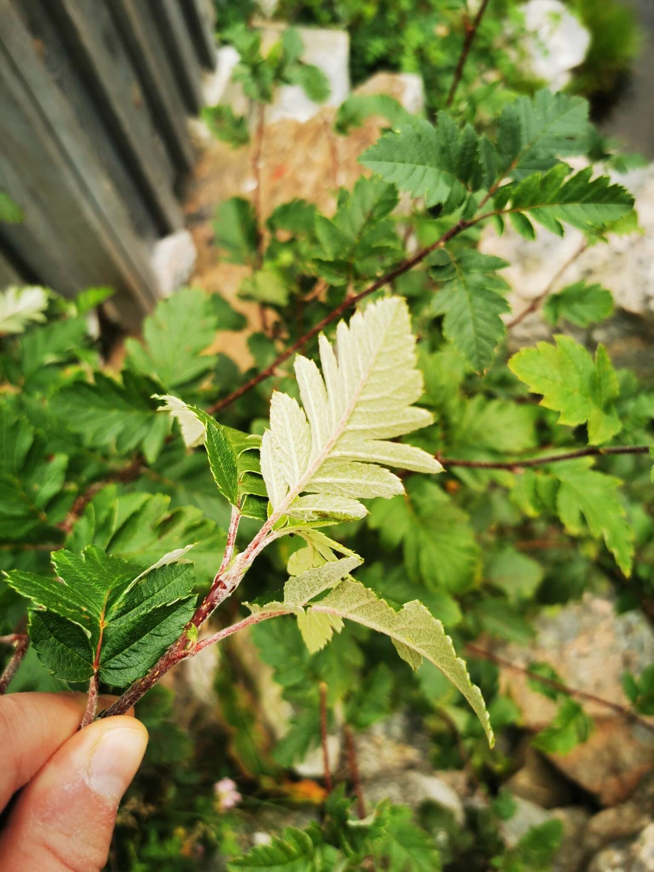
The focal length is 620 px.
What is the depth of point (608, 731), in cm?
51.9
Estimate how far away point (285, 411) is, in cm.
16.1
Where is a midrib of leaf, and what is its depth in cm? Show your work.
Pixel: (329, 443)
Endpoints: (271, 525), (390, 326)
Size in the image = √((390 − 271)² + (525 − 326)²) = 232 px
Real size ≈ 6.0 cm
Distance from the camera = focal length × real size ÷ size in the image = 620 × 6.0 ÷ 232 = 16.0 cm
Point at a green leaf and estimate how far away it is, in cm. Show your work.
Pixel: (346, 420)
Endpoints: (297, 519), (405, 304)
Size in the image = √((405 − 297)² + (519 − 304)²) = 241 px
Real size ≈ 6.1 cm
Distance from the camera = focal length × real size ÷ size in the image = 620 × 6.1 ÷ 241 = 15.7 cm
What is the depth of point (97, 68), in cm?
52.3
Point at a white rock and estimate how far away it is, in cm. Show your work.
Pixel: (321, 58)
Endpoints: (291, 118), (330, 30)
Size in the image = √((330 − 291)² + (118 − 30)²) = 96 px
Real size ≈ 13.4 cm
Distance from the camera = focal length × real size ÷ size in the image = 620 × 13.4 ÷ 96 = 86.5 cm
